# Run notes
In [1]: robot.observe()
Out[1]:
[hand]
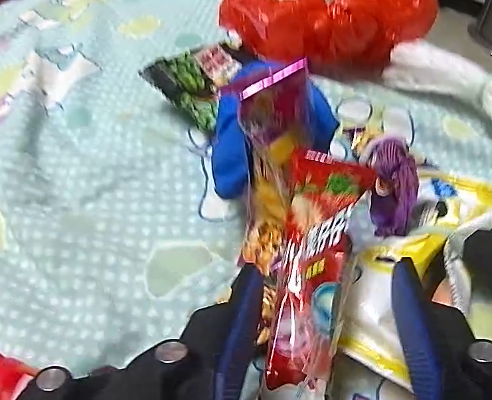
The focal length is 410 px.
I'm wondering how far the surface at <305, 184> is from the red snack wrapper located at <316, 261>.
About 2.8 cm.
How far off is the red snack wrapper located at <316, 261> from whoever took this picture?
About 12.2 cm.
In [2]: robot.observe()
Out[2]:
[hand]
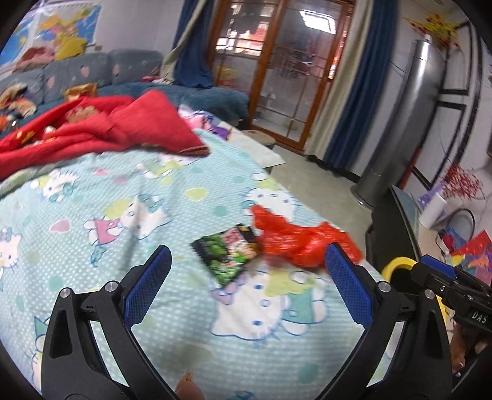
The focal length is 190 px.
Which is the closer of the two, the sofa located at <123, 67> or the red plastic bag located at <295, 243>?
The red plastic bag.
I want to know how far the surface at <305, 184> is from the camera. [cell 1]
About 13.6 cm.
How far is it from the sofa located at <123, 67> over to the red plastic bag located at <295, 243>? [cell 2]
About 276.4 cm.
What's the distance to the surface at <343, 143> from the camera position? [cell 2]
About 164.3 cm.
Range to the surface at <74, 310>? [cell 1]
About 14.3 cm.
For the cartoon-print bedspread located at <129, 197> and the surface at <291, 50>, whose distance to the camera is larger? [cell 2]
The surface at <291, 50>.
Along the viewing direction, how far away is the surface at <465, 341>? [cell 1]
About 7.5 cm.
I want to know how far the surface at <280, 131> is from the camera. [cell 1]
About 13.7 cm.
